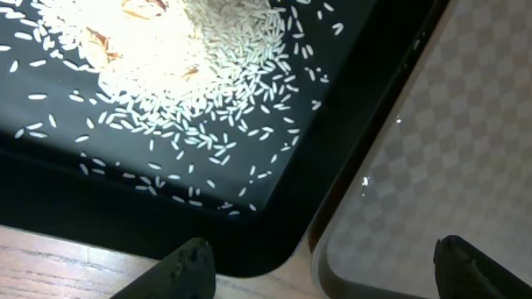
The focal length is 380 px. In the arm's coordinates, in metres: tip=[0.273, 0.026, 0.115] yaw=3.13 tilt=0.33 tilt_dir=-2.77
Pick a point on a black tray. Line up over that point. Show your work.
Black tray: at (20, 187)
Spot straight below the gripper: (250, 112)
Gap right in the image ≈ -0.108 m
Gap up in the image ≈ -0.022 m
Image right, in the arm's axes = (cos(yaw), sin(yaw)) = (cos(3.13), sin(3.13)) = (-1.000, 0.012)
Image up, in the arm's axes = (-sin(yaw), cos(yaw)) = (-0.012, -1.000)
Move = gap right × image right + gap up × image up = -0.108 × (-1.000, 0.012) + (-0.022) × (-0.012, -1.000) = (0.108, 0.021) m
Target = tip + move = (0.273, 0.026) + (0.108, 0.021) = (0.381, 0.047) m
Length of the move = √(0.108² + 0.021²) = 0.110 m
Lined up before the move (within 0.02 m)? 0.110 ≥ 0.02, so no
